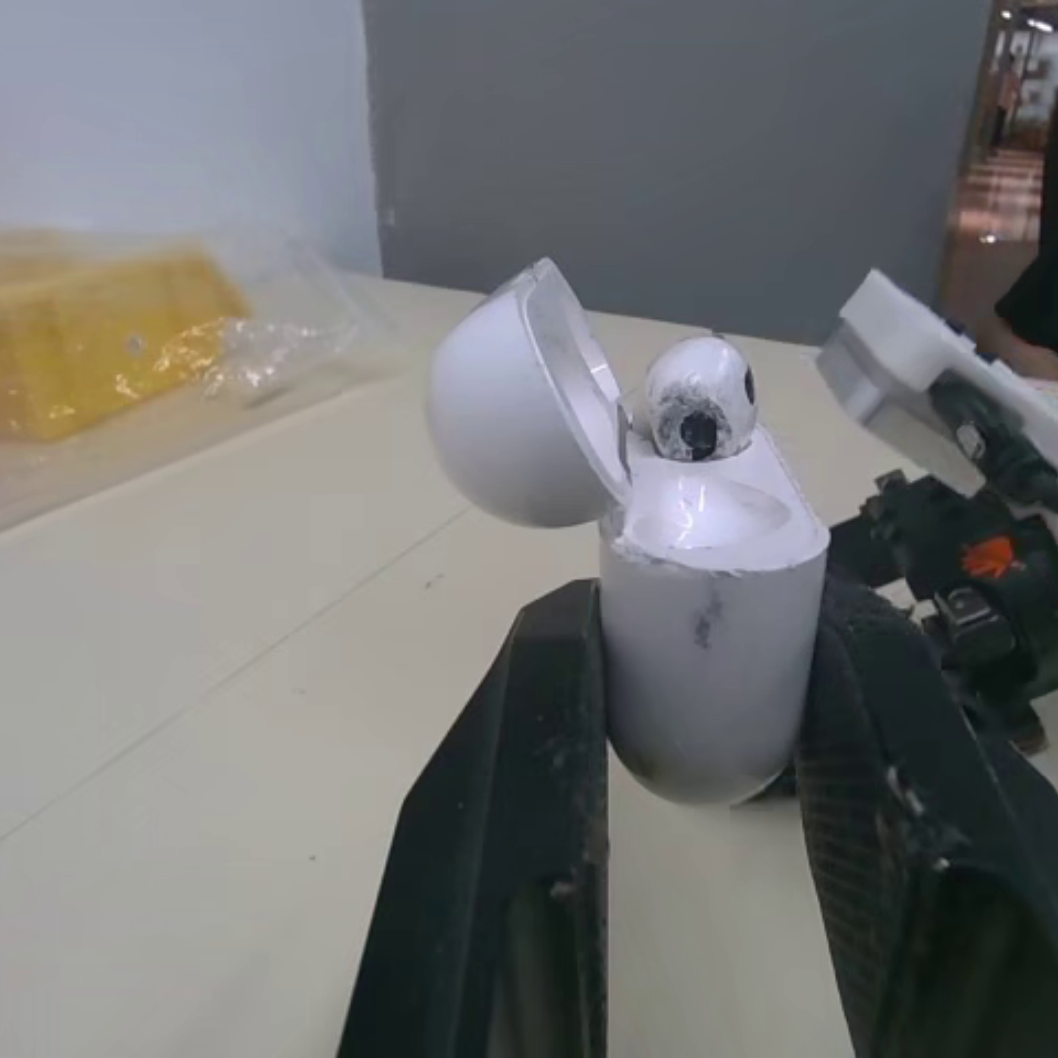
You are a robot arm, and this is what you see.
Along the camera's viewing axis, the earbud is 8.1 centimeters out.
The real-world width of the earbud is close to 1.1 centimeters.
